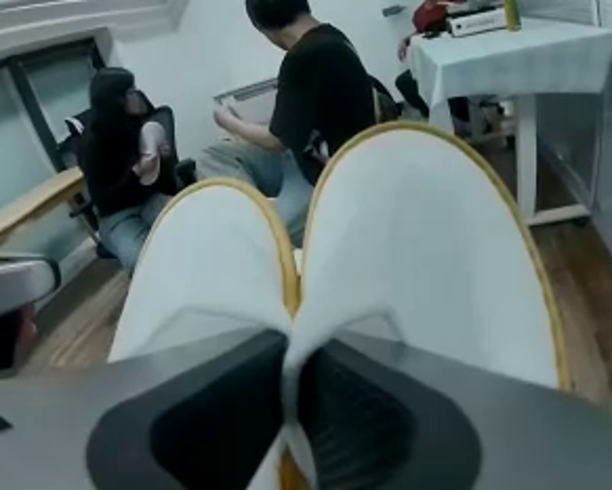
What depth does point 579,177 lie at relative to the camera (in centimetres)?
116.7

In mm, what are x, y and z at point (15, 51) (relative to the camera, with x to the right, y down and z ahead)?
(-2371, -1430, 1690)

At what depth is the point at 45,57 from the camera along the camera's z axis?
6.534 feet

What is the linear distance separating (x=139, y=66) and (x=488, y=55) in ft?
10.334

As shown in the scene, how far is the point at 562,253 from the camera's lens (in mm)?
1081

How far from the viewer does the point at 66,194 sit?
4.979ft

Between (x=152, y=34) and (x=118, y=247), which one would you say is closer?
(x=118, y=247)

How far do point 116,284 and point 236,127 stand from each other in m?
1.554

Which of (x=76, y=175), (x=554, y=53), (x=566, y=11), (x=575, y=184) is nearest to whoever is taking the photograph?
(x=554, y=53)

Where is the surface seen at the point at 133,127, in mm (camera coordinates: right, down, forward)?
(-759, -490, 1215)

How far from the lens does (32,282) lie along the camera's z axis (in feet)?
0.517

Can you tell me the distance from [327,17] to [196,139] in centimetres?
203.1

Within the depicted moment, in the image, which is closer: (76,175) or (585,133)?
(585,133)

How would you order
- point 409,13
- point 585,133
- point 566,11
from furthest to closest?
point 409,13 → point 585,133 → point 566,11

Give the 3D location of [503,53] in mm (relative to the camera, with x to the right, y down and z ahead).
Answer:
(589, -528, 733)

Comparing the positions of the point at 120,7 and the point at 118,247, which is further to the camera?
the point at 120,7

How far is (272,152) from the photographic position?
993 mm

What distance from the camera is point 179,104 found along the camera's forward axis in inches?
132.68

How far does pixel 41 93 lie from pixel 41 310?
1802 mm

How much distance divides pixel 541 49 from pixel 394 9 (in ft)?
7.010

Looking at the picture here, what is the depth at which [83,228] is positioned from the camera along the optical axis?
2579 mm

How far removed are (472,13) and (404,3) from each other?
1.562 meters

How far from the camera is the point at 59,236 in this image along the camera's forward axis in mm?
2383
